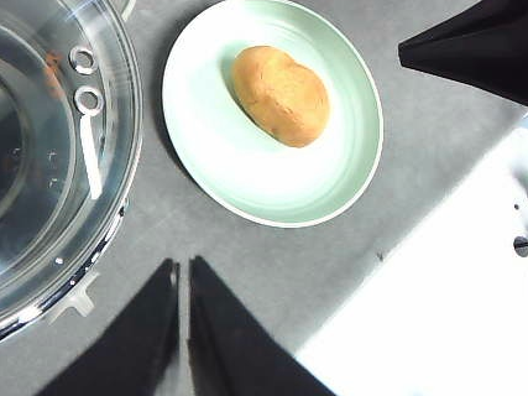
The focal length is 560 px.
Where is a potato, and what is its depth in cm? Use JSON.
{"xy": [281, 94], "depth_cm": 45.3}
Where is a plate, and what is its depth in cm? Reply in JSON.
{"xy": [276, 185], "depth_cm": 47.5}
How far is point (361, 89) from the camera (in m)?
0.514
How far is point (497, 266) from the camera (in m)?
0.520
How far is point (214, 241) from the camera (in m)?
0.448
